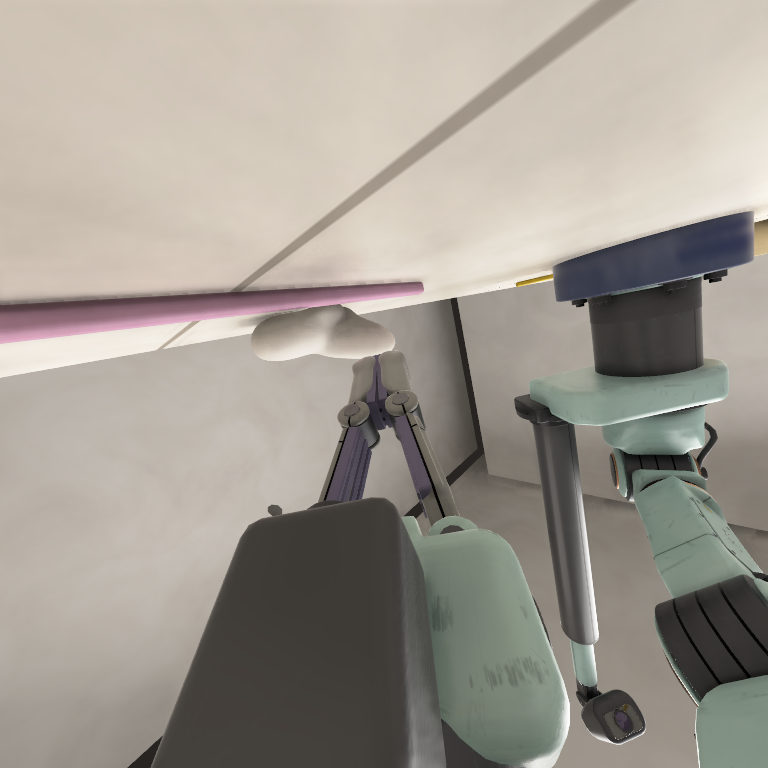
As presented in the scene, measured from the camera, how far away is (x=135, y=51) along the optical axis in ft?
0.08

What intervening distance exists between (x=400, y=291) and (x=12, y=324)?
0.552ft

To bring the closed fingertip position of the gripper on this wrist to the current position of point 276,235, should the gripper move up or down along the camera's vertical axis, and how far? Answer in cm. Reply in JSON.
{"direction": "up", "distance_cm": 3.7}

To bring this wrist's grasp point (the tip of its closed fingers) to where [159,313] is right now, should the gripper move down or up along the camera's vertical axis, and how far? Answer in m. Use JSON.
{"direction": "up", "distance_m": 0.024}

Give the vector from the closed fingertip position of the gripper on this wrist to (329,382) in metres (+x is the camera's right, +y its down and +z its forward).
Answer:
(-0.405, -0.012, 2.075)

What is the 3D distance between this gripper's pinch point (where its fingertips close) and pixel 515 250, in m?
0.13

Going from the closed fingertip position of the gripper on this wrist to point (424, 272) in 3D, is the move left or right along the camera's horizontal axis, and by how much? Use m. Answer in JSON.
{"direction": "right", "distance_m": 0.026}

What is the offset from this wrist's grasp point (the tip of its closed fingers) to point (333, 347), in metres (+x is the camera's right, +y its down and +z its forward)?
(-0.038, -0.029, 0.096)

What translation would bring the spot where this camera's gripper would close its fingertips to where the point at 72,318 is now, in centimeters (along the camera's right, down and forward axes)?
(-8.5, -1.9, -4.8)

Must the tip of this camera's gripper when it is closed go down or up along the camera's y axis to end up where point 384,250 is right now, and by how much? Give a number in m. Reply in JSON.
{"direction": "up", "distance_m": 0.050}

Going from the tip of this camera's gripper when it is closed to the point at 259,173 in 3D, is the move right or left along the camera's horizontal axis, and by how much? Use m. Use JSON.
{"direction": "left", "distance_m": 0.018}

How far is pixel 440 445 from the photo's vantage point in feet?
10.31

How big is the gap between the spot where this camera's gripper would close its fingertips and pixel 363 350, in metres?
0.10

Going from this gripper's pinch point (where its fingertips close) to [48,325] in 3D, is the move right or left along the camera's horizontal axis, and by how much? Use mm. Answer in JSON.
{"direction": "left", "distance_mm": 88}

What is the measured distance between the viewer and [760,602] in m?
0.14

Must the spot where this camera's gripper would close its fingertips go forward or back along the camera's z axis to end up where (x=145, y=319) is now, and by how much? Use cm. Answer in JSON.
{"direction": "back", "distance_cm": 3.5}

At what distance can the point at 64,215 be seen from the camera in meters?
0.04

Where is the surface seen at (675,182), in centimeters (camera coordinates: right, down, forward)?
(10.8, -7.5, 11.0)
